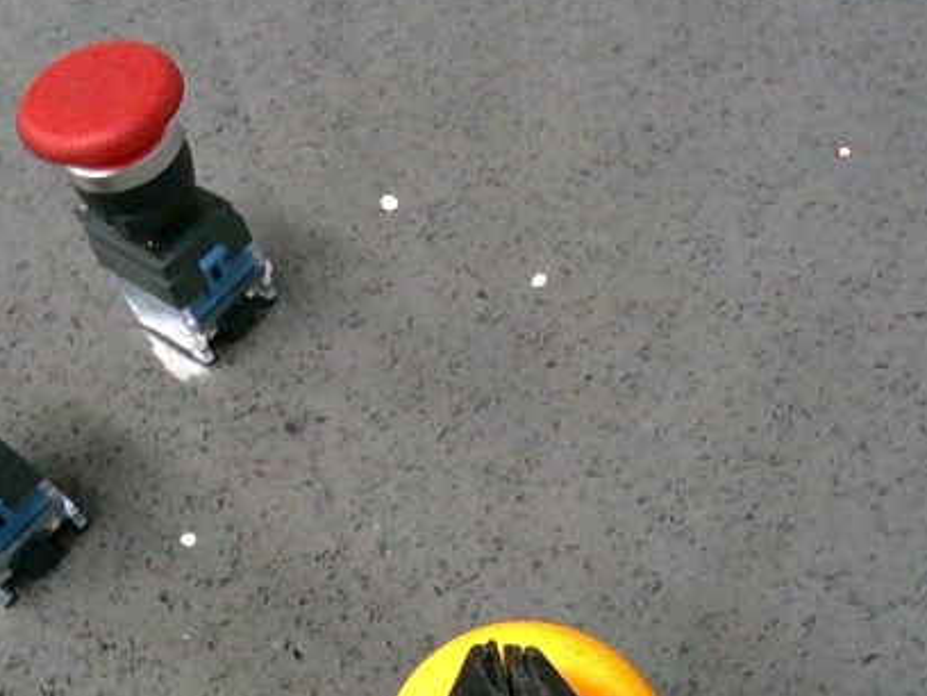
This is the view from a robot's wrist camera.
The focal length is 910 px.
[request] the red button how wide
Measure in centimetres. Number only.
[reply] 3.9
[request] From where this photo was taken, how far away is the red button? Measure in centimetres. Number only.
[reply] 20.4
